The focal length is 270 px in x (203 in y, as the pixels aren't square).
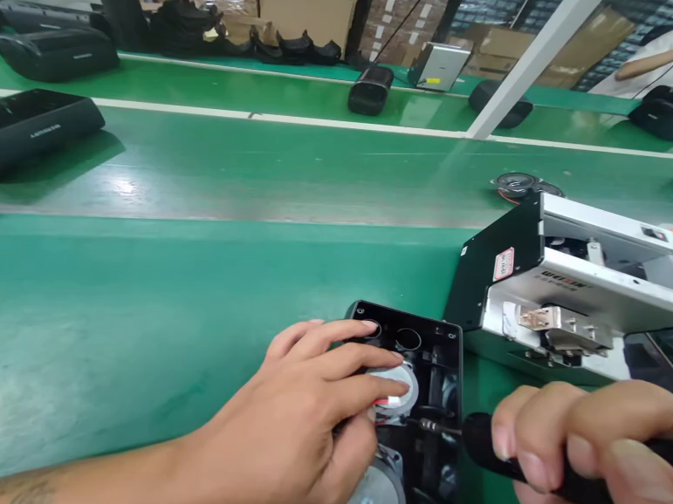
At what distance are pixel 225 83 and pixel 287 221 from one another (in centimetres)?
87.0

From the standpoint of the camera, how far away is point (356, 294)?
0.330 meters

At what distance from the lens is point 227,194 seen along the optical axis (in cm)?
40.1

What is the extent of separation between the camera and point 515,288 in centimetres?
27.4

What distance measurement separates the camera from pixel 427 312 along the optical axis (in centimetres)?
32.8

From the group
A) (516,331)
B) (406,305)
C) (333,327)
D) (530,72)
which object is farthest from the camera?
(530,72)

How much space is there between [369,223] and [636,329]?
0.970ft

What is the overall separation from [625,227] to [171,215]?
0.494m

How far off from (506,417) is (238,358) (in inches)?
8.37

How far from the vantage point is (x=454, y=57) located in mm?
806

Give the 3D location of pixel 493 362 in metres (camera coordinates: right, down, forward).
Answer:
(0.160, 0.149, 0.302)

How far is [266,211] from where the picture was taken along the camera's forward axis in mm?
389

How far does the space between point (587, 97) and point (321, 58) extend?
165.6 cm

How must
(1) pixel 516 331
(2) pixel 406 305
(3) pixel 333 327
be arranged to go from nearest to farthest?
(3) pixel 333 327, (1) pixel 516 331, (2) pixel 406 305

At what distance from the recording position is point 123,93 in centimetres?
70.5

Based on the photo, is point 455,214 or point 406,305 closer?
point 406,305

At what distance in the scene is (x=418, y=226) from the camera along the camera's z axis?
1.384ft

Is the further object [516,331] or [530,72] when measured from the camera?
[530,72]

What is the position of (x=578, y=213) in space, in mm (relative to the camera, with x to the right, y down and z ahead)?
(225, -49, 263)

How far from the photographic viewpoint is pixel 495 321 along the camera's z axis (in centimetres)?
24.9

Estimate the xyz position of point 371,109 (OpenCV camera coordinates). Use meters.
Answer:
(0.089, -0.487, 0.673)

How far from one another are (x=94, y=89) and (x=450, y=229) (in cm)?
97.4
